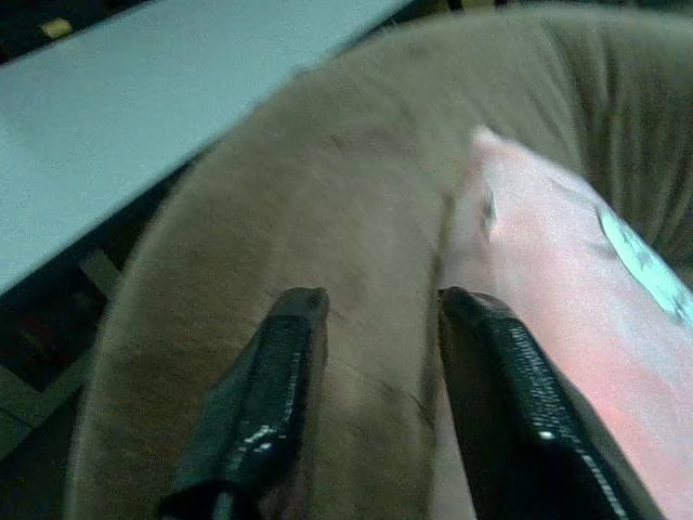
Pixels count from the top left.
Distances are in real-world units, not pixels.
Going straight from point x=474, y=316 to point x=426, y=185 covers 269 mm.
Going straight from point x=340, y=241 to the pillow seen at x=574, y=326 covers 150 mm.
Going straight from point x=99, y=473 to point x=446, y=111 covers 359 mm.
Going straight from point x=299, y=275 to point x=565, y=286 covers 144 mm.
Looking at point x=340, y=241 and point x=565, y=286, what sits nearer the lens is point x=565, y=286.
The distance from the camera to point x=99, y=473 is 216 mm.
From the lens, point x=446, y=111 is about 388 mm away.
